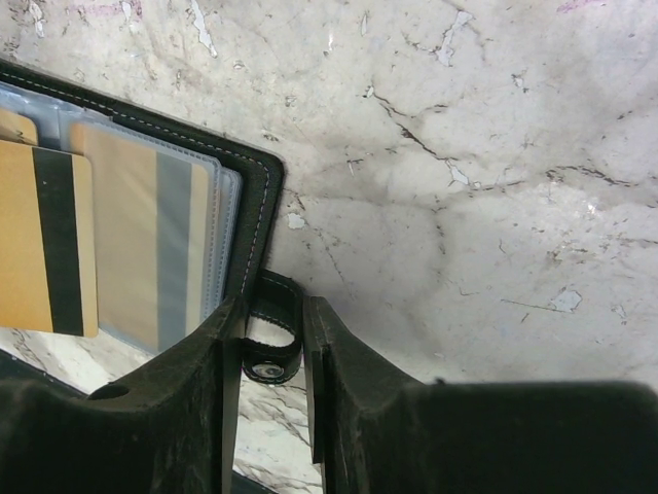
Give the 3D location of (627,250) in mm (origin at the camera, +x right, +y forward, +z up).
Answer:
(78, 121, -1)

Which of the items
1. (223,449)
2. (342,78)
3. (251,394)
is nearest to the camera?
(223,449)

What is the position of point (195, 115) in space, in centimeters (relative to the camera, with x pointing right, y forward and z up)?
(-4.0, 13.2, 4.0)

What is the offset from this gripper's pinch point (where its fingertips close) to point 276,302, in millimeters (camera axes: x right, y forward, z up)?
(0, 5, 0)

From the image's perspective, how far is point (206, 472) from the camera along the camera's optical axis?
0.246 feet

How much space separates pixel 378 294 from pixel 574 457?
0.116 meters

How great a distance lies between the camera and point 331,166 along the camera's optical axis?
0.130 meters

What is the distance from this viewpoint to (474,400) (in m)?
0.034

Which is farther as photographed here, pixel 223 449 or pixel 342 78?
pixel 342 78

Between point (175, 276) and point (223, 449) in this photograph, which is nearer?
point (223, 449)

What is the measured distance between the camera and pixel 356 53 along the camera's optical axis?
11.3 cm

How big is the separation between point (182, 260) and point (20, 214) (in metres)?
0.062

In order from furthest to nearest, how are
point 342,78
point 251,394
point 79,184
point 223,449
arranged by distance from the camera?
point 251,394 → point 79,184 → point 342,78 → point 223,449

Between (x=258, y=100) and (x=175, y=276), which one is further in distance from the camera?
(x=175, y=276)

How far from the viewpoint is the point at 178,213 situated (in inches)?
5.48

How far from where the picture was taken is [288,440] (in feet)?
0.653

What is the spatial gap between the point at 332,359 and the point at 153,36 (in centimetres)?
10.3

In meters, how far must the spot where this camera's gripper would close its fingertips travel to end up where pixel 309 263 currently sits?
0.018

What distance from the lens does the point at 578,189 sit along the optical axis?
117 mm

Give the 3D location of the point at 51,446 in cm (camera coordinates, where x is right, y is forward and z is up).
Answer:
(-2.1, 3.2, -1.5)

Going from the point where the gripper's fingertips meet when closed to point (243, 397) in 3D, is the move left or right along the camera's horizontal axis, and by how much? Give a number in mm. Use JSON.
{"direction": "left", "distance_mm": 20}

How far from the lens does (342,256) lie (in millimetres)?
144

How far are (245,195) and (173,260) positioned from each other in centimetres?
3.8

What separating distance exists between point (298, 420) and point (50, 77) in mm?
159

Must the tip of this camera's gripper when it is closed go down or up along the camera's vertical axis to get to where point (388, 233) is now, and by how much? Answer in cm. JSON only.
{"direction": "up", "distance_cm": 2.3}

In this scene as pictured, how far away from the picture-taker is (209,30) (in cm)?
11.9

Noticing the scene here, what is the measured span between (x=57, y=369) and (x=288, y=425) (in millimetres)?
129
